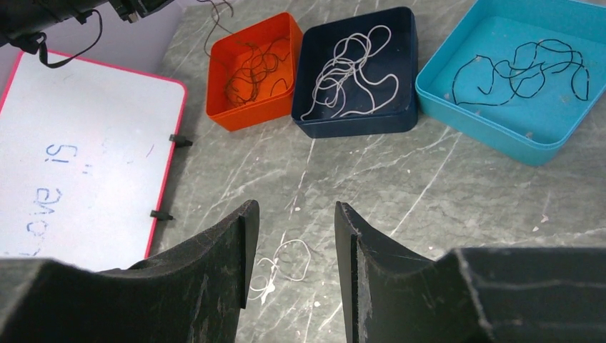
Operator: Along the approach axis only, how far from the fingertips to the square teal plastic tray near (527, 126) (meters)?
Robot: Projected onto the approach axis, the distance from the fingertips to the square teal plastic tray near (527, 126) comes to 0.214m.
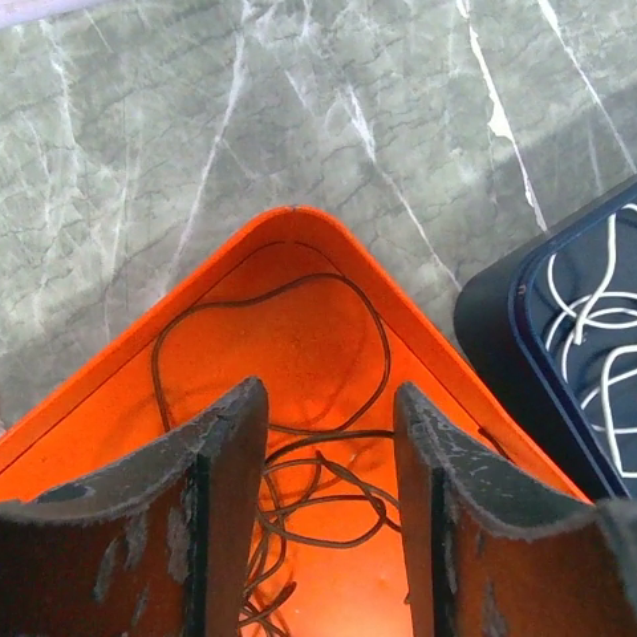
Operator: Along the approach axis only, how far from the fingertips to the orange tray near (301, 339) (meters)?
Robot: Projected onto the approach axis, the distance from the fingertips to the orange tray near (301, 339) comes to 0.051m.
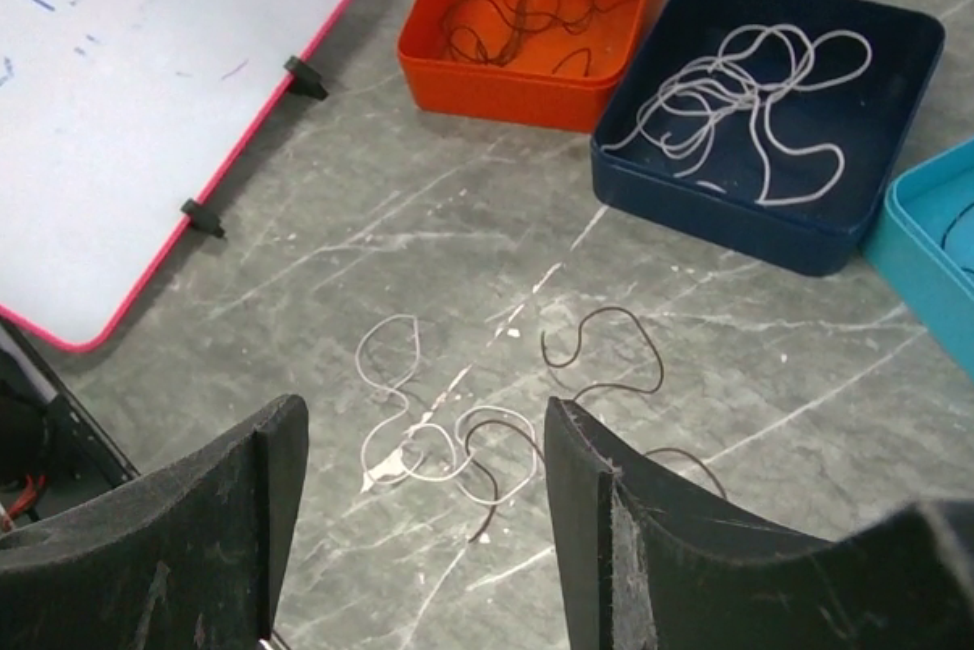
Operator: Along the approach axis only, how far from the fingertips to the navy tray near (803, 236) (meters)?
Robot: Projected onto the approach axis, the distance from the fingertips to the navy tray near (803, 236) comes to 0.243m.
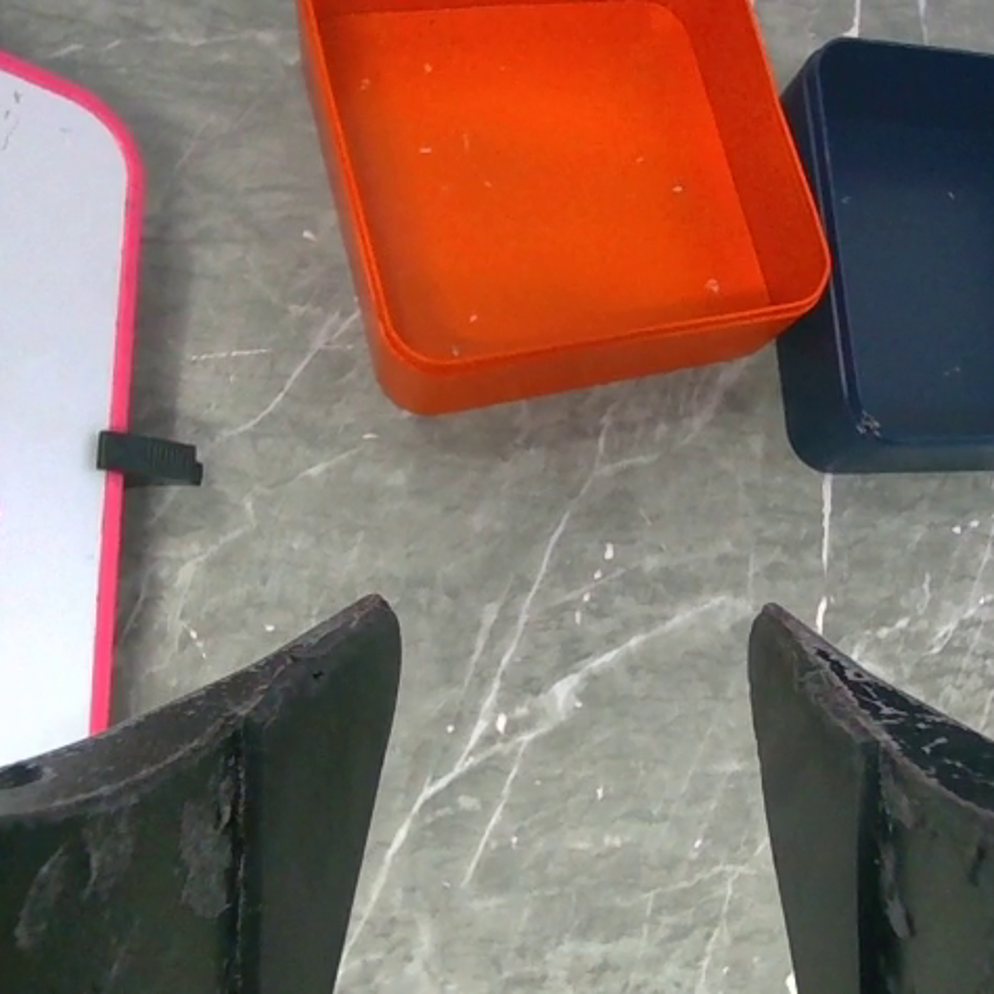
Operator: Along the approach axis only, how far from the fingertips to the small black clip near (157, 461) (meters)?
Robot: Projected onto the approach axis, the distance from the fingertips to the small black clip near (157, 461) comes to 0.122m.
